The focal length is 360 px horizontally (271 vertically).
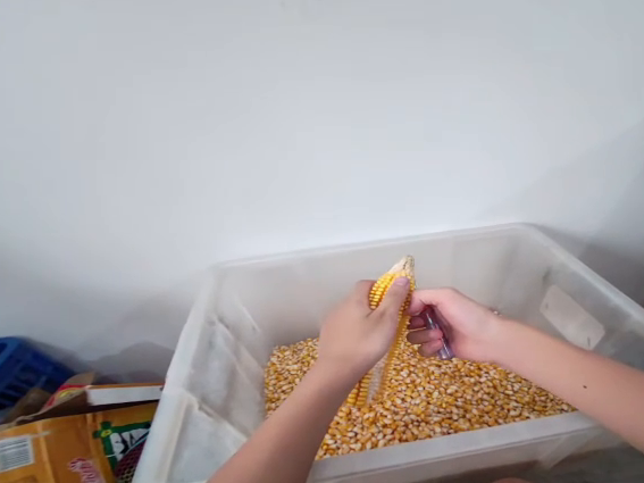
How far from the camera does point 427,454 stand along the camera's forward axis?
235mm

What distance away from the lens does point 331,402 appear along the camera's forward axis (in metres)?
0.251

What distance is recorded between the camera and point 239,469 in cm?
21.2

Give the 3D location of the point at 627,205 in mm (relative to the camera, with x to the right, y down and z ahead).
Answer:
(579, -95, 612)

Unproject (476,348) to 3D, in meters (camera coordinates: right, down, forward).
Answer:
(0.140, 0.128, 0.294)

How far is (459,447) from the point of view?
233 mm

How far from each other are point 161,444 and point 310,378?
152mm

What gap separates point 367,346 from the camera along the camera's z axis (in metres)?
0.280

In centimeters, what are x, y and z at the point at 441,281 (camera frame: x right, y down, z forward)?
(21.1, 9.4, 59.9)

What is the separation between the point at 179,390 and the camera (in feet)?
1.122

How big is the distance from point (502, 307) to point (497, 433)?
0.459 meters

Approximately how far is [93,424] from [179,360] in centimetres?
31.1

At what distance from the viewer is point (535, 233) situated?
484 mm

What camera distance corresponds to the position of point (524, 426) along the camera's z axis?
23.4cm

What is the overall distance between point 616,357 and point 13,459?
2.397ft

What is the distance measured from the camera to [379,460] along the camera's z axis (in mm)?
239
